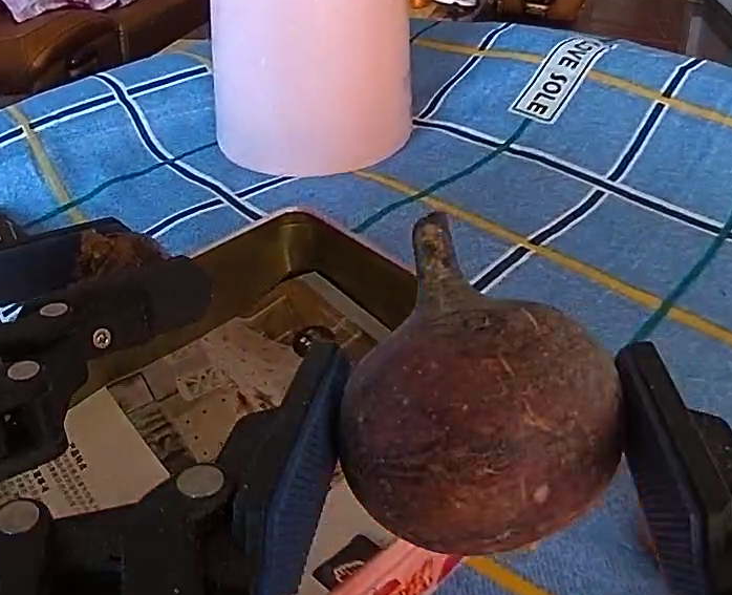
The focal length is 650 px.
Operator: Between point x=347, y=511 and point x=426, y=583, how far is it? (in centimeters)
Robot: 4.2 cm
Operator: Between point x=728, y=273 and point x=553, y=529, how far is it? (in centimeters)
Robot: 26.6 cm
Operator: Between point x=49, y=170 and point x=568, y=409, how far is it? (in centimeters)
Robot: 39.9 cm
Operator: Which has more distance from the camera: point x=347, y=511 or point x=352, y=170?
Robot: point x=352, y=170
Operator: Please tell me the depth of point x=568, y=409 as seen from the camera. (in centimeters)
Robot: 9.1 cm
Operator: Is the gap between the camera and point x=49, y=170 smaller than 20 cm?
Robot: nope
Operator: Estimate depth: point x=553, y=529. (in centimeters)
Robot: 9.6 cm
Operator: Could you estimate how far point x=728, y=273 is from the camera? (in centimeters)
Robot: 30.2 cm
